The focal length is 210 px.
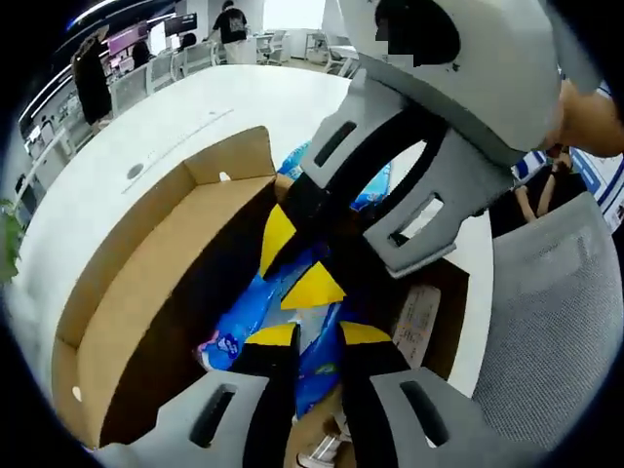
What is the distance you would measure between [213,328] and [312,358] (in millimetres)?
69

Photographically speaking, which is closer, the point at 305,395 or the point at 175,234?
the point at 305,395

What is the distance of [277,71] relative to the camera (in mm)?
572

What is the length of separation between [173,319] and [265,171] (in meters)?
0.116

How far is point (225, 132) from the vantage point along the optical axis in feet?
1.027

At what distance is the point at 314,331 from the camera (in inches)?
4.06

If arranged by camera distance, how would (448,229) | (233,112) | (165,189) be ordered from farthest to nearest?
1. (233,112)
2. (165,189)
3. (448,229)

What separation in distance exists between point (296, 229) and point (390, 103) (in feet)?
0.236

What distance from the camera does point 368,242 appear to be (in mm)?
83

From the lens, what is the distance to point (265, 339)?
8.5 cm

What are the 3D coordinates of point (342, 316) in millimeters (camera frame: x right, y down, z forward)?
(13, 48, 111)

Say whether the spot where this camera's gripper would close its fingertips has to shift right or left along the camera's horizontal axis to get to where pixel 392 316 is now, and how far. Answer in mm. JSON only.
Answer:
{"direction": "right", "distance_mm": 52}

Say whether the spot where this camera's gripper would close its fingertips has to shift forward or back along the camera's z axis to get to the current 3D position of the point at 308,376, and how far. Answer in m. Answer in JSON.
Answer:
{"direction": "back", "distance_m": 0.030}

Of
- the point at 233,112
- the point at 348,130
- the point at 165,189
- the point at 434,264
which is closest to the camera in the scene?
the point at 348,130

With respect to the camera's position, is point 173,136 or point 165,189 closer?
point 165,189

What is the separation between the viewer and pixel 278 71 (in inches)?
22.57

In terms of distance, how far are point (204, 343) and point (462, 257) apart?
295 mm

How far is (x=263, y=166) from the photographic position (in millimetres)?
140

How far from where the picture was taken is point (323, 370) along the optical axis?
0.317 feet

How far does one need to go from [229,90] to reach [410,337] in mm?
660

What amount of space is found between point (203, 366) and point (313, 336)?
0.081 meters

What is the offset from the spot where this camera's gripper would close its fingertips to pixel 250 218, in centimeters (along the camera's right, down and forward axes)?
(-4.1, -5.9, 0.1)

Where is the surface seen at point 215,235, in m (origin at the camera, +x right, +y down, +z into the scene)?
(-0.057, 0.002, 0.104)

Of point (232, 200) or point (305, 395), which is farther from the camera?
point (232, 200)

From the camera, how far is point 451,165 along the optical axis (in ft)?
0.201

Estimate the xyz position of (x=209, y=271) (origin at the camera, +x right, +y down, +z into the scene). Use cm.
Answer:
(-6.5, 2.3, 10.7)

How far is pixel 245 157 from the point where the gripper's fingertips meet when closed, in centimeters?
12.3
